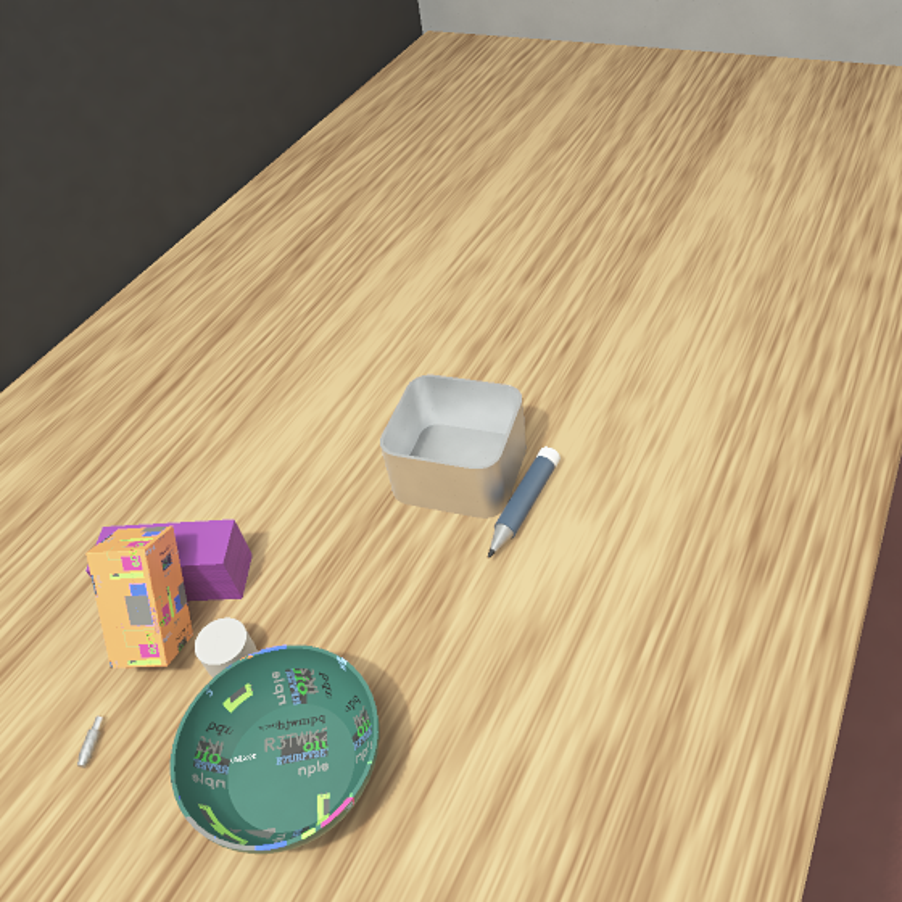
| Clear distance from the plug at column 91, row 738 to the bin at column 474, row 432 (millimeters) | 273 |
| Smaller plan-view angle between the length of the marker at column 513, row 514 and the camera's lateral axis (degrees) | 61 |
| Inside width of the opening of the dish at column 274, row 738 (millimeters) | 127 |
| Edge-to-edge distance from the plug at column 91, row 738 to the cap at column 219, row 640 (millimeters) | 76 |
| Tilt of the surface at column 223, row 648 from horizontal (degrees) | 0 |
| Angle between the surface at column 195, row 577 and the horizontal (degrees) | 90 |
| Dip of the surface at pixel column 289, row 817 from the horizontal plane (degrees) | 0 |
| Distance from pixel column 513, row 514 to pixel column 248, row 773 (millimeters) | 265 |
